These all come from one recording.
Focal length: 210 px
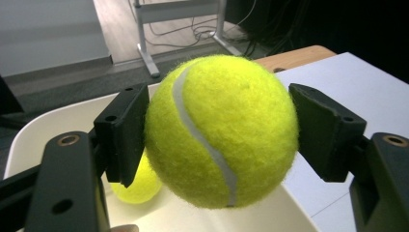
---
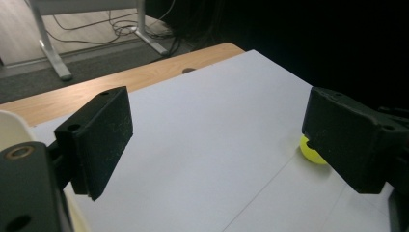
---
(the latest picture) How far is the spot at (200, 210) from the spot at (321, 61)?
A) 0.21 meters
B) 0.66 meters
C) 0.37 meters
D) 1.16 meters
D) 1.16 meters
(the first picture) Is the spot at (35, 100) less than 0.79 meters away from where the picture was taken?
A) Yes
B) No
B) No
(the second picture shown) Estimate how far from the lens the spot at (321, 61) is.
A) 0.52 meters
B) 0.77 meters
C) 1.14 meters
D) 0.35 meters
C) 1.14 meters
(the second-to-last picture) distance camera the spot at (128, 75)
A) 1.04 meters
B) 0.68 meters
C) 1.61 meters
C) 1.61 meters
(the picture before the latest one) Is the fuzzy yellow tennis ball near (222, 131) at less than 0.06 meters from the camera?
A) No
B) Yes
A) No
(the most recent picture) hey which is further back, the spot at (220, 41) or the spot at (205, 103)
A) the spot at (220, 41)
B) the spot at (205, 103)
A) the spot at (220, 41)
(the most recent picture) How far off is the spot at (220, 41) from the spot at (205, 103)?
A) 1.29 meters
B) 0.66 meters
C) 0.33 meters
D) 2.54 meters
A) 1.29 meters
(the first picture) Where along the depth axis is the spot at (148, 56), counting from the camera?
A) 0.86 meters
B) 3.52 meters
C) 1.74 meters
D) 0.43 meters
C) 1.74 meters
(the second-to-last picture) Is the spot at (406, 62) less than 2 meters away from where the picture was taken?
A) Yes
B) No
A) Yes
